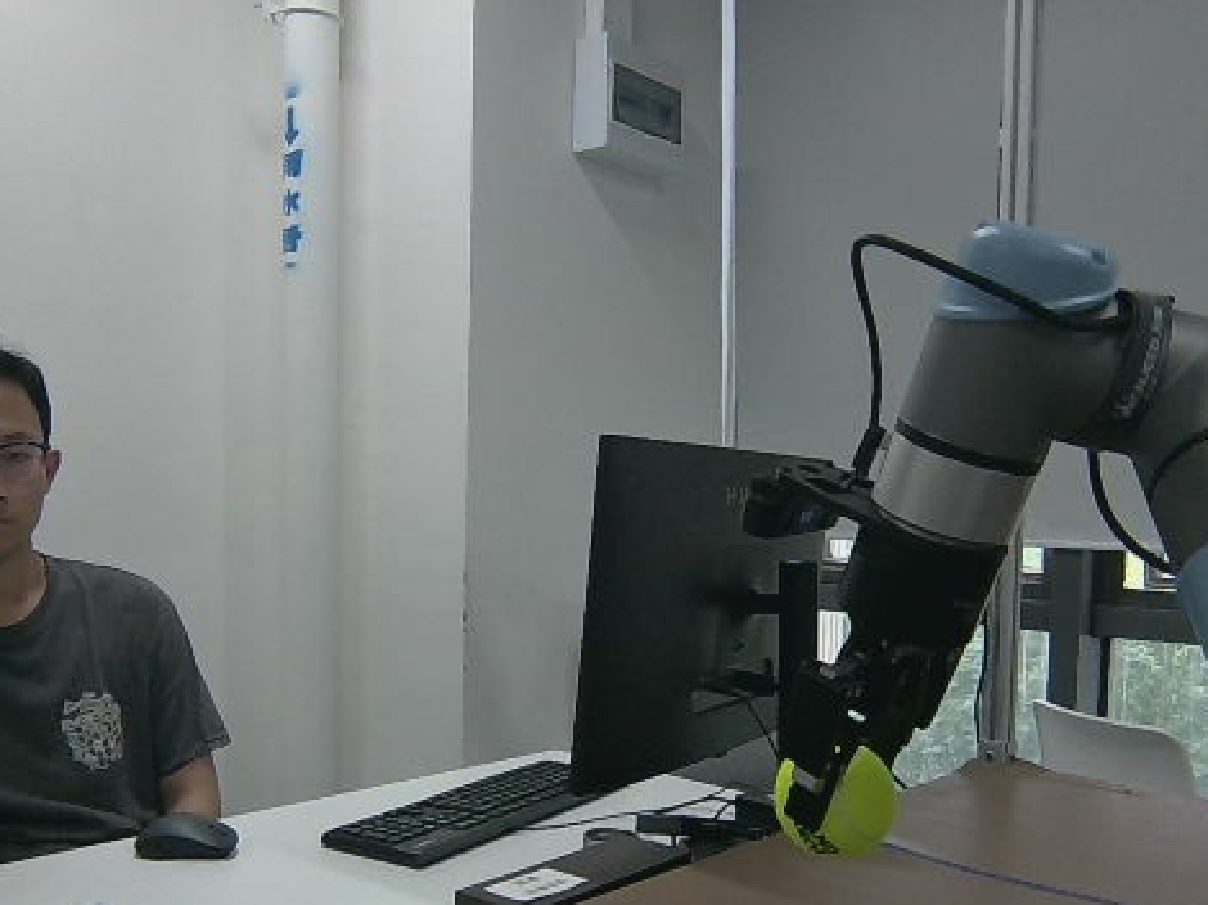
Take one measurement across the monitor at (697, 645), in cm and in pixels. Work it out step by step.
Physical size ≈ 32.1 cm
Endpoints: (686, 773), (715, 448)
Apparent size = √((715 - 686)² + (773 - 448)²) = 326 px
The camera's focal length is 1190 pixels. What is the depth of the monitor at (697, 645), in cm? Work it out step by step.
Depth = focal length · physical size / apparent size = 1190 · 32.1 / 326 = 117.2 cm
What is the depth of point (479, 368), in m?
2.400
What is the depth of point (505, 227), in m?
2.435
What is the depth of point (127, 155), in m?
2.396
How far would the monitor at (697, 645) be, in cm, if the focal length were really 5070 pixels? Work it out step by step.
Depth = focal length · physical size / apparent size = 5070 · 32.1 / 326 = 499.2 cm
